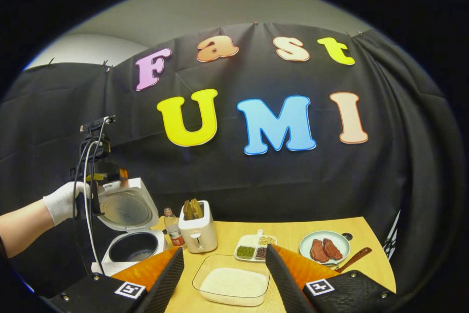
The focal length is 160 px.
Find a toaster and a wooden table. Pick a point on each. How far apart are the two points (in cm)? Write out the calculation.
Toaster: at (197, 231), depth: about 53.6 cm
Wooden table: at (338, 225), depth: about 57.0 cm
Gap across the image: about 60.3 cm
Depth gap = 57.0 - 53.6 = 3.4 cm
Total distance = sqrt(gap across the image^2 + depth gap^2) = sqrt(60.3^2 + 3.4^2) = 60.4 cm
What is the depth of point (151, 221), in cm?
52.0
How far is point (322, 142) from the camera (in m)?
0.636
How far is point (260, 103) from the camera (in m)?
0.656
